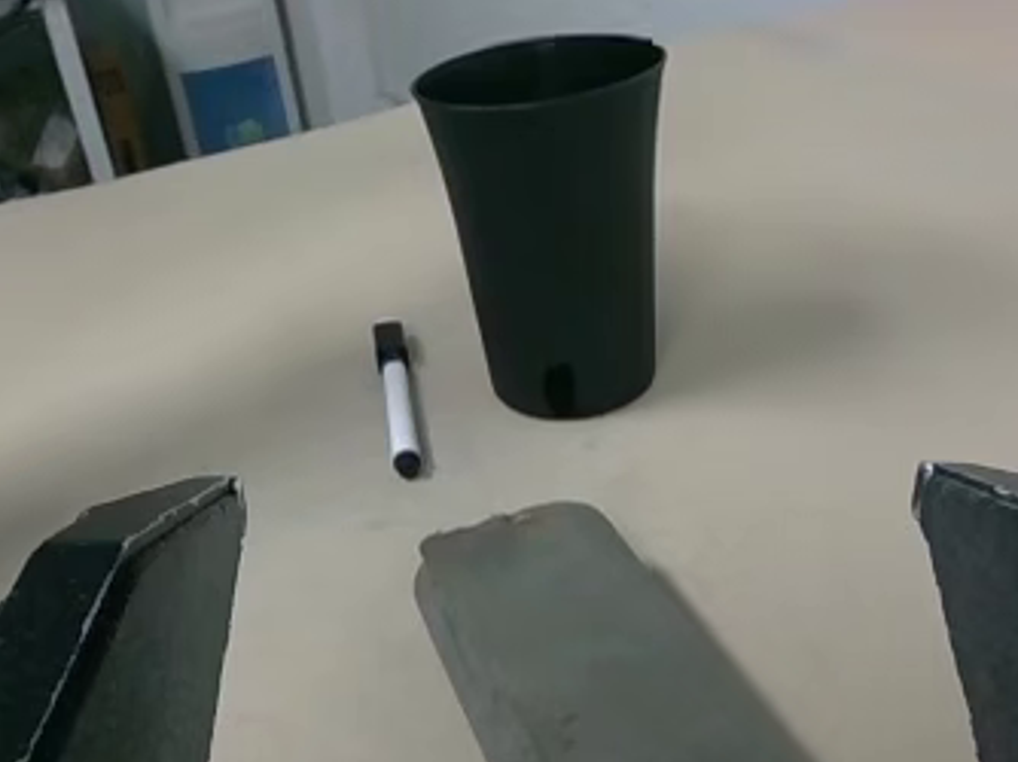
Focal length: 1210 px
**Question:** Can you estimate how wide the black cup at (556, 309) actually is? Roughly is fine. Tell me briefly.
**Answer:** Probably around 63 mm.

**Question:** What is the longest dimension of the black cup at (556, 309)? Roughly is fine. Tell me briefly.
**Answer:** 131 mm.

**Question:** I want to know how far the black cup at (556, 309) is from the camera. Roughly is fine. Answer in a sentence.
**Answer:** The depth is 387 mm.

